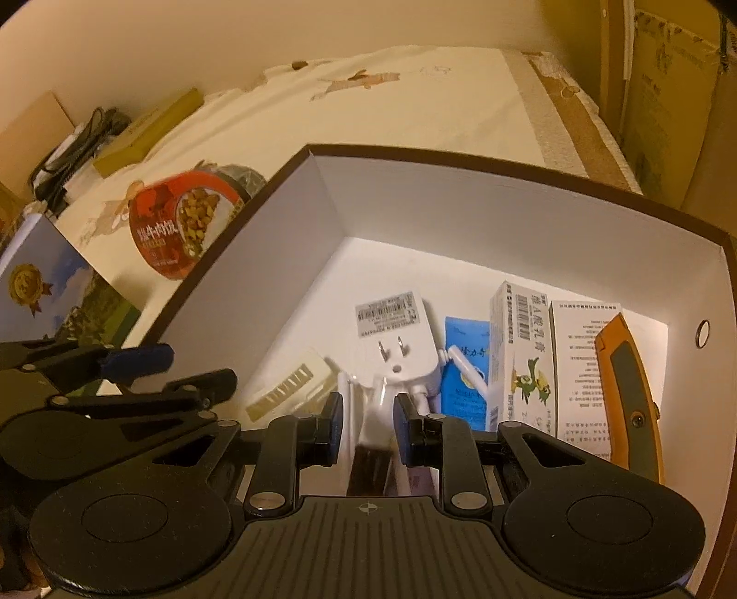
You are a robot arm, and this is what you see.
From where the picture was taken, the surface at x=590, y=406 is about 179 mm away.
Looking at the surface at x=148, y=368 and the surface at x=294, y=223, the one further back is the surface at x=294, y=223.
From the surface at x=148, y=368 to the surface at x=625, y=171 it is 517 mm.
Between the surface at x=492, y=351 and the surface at x=625, y=171, the one closer to the camera is the surface at x=492, y=351.
In this image, the surface at x=197, y=117 is behind the surface at x=145, y=203 by roughly 453 mm.
The distance from the surface at x=197, y=117 to the surface at x=145, y=203 is 677 mm.
